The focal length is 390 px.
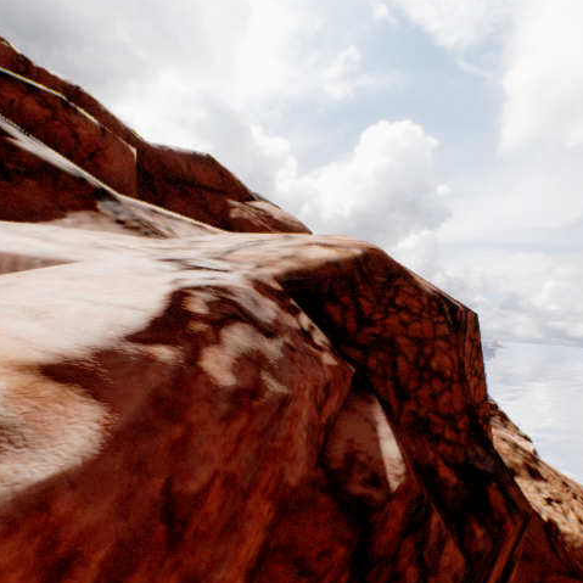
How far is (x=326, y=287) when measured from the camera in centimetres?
656

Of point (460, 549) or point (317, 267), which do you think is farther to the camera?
point (317, 267)

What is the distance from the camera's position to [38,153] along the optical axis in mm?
9051

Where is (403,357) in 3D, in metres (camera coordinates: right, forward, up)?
(1.83, 6.17, -1.08)

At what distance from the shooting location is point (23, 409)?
1868 millimetres

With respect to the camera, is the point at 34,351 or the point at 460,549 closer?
the point at 34,351

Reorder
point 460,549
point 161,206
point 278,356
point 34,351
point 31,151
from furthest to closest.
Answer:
point 161,206 > point 31,151 > point 460,549 > point 278,356 > point 34,351

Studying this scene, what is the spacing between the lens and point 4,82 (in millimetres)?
11781

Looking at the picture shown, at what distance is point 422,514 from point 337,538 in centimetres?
134

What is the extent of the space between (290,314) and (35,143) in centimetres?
812

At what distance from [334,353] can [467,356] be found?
5.65 meters

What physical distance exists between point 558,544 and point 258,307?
1177 centimetres

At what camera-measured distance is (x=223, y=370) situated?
119 inches

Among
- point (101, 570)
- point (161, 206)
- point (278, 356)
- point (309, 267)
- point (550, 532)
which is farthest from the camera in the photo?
point (161, 206)

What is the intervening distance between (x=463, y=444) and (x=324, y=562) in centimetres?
355

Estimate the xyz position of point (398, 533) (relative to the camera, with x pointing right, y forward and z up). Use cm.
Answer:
(112, 384, -253)

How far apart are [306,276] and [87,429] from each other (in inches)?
195

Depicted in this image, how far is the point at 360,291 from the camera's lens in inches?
268

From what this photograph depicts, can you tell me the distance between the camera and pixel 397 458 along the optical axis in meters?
4.20

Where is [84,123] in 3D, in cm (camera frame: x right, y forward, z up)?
(-682, 1366, 550)

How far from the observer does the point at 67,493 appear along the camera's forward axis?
161cm

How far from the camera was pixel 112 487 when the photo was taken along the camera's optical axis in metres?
1.80

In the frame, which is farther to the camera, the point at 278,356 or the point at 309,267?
the point at 309,267
